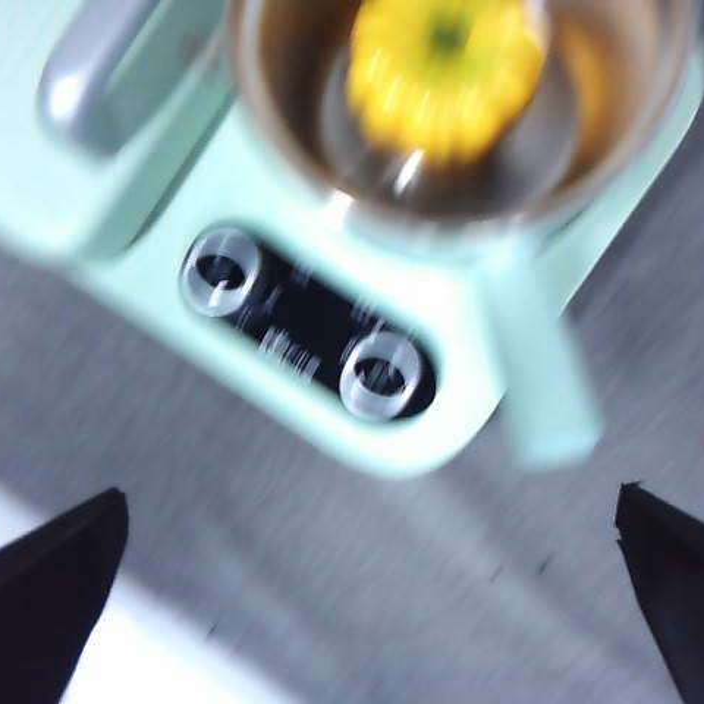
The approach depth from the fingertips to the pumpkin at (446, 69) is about 17.2 cm.
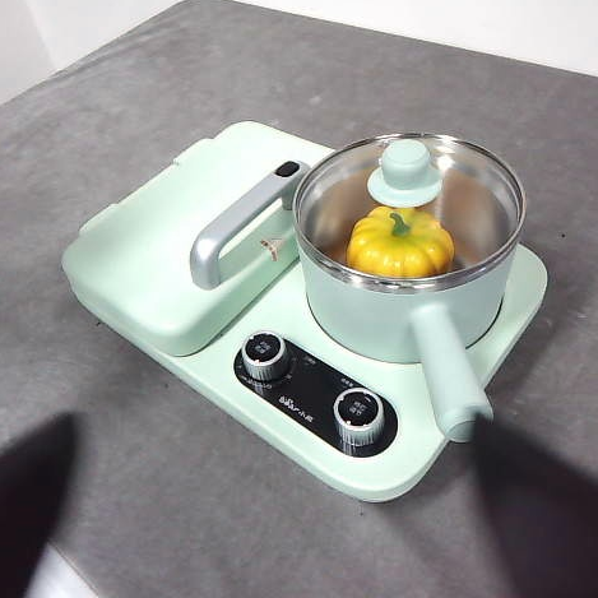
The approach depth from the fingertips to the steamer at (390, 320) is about 24.9 cm.
